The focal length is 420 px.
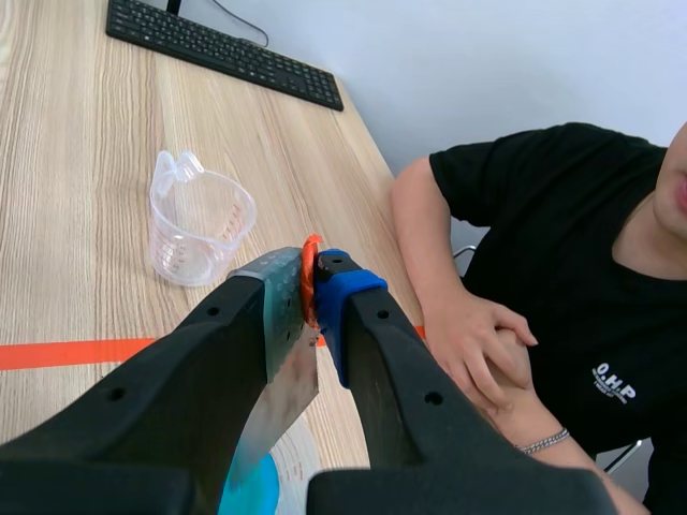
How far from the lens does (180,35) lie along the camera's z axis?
2.261ft

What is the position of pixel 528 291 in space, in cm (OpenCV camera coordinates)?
(24.9, 5.0, 58.2)

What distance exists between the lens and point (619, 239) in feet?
1.697

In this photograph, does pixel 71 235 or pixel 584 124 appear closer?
pixel 71 235

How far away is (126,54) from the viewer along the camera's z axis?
608 millimetres

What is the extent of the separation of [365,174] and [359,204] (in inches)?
3.57

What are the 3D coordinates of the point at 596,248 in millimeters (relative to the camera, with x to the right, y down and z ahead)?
(312, -9, 527)

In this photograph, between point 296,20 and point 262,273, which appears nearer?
point 262,273

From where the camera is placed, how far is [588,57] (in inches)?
29.81

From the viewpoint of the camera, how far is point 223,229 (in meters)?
0.442

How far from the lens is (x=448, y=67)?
2.779 feet

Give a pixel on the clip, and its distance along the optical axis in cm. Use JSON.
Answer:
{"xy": [310, 274], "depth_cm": 12.6}

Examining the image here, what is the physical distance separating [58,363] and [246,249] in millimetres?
217

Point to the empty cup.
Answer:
(200,231)

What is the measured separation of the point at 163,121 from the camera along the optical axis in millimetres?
556

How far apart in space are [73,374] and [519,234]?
0.545m

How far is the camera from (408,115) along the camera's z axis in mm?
926

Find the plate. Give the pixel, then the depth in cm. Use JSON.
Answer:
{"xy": [297, 464], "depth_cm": 29.3}

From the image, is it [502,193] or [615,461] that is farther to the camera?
[615,461]

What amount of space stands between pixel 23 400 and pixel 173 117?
1.326ft
